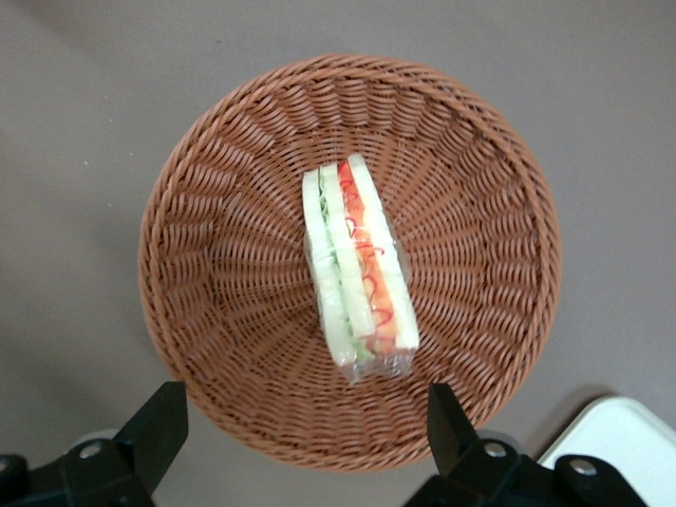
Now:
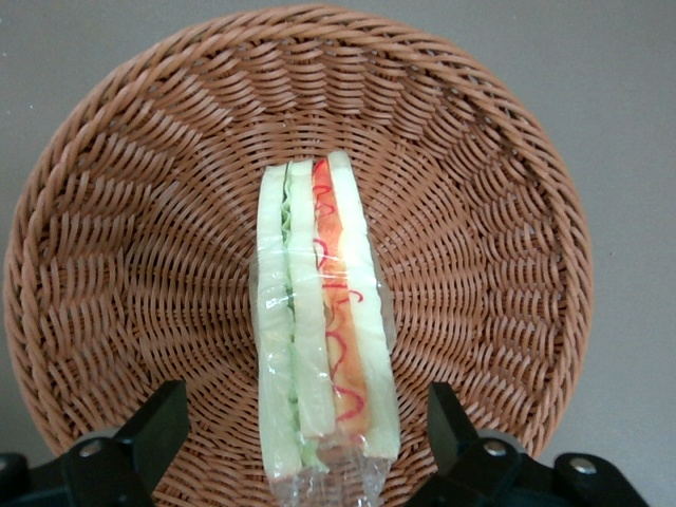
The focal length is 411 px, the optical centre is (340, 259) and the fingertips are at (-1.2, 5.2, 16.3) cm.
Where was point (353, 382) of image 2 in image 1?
[383, 304]
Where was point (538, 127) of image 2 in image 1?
[499, 116]
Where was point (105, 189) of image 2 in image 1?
[194, 204]
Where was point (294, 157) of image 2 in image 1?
[322, 163]
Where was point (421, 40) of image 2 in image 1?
[404, 67]
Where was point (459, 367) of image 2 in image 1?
[470, 307]
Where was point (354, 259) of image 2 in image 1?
[375, 226]
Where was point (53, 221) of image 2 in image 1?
[165, 230]
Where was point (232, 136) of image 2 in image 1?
[276, 154]
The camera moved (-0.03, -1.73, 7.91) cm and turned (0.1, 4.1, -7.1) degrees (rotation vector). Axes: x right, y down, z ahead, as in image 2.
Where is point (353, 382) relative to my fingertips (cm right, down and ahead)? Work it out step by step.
Same point in image 1: (383, 304)
Lens distortion: small
With the camera's turn undone = (383, 304) rotated by (-0.1, -4.1, 7.1) degrees = (348, 308)
Shift in y = 308 − 382 = -74 px
Pixels from centre = 308 − 259 = 49 px
Depth = (focal length × move down − pixels from centre × move ahead) / shift = (411 × (-1.73) − 49 × 7.91) / (-74) = (-711.03 − 387.59) / (-74) = -1098.62 / (-74) = 14.8 cm
Right of the camera = (x − centre x) × depth / focal length = (353 − 340) × 14.8 / 411 = 0.5 cm
Down from the camera = (y − centre y) × depth / focal length = (382 − 259) × 14.8 / 411 = 4.4 cm
Offset = (right, down, depth) − fingertips = (0.5, 4.4, 14.8) − (-1.2, 5.2, 16.3) = (1.7, -0.8, -1.5) cm
Between the fingers? yes
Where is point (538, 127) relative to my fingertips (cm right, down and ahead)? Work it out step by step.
Same point in image 1: (499, 116)
Lens distortion: small
With the camera's turn undone = (499, 116) rotated by (-0.1, -4.1, 7.1) degrees = (482, 139)
Shift in x = 482 − 538 = -56 px
Pixels from centre = 482 − 340 = 142 px
Depth = (focal length × move right − pixels from centre × move ahead) / shift = (411 × (-0.03) − 142 × 7.91) / (-56) = (-12.33 − 1123.22) / (-56) = -1135.55 / (-56) = 20.3 cm
Right of the camera = (x − centre x) × depth / focal length = (538 − 340) × 20.3 / 411 = 9.8 cm
Down from the camera = (y − centre y) × depth / focal length = (127 − 259) × 20.3 / 411 = -6.5 cm
Offset = (right, down, depth) − fingertips = (9.8, -6.5, 20.3) − (-1.2, 5.2, 16.3) = (11.0, -11.7, 4.0) cm
Between the fingers? no
